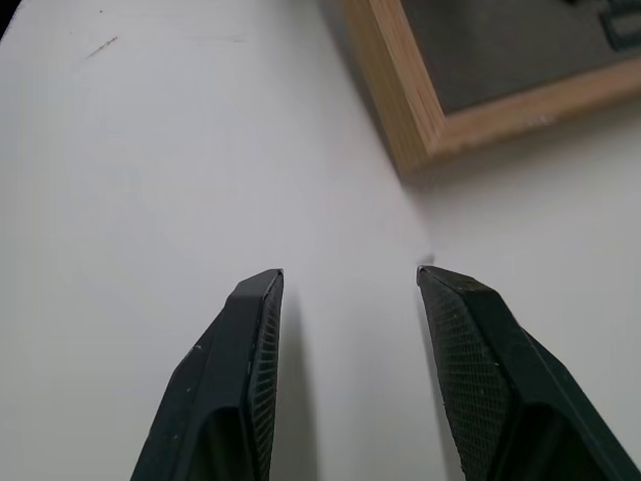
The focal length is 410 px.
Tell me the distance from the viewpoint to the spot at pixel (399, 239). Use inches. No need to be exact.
5 in

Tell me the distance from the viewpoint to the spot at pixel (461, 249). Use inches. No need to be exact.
5 in

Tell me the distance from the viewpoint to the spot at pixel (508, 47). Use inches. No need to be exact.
5 in

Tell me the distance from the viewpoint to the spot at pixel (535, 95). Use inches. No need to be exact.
5 in

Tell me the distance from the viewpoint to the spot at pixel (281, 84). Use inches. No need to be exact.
6 in

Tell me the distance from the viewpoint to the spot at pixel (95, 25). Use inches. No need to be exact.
6 in

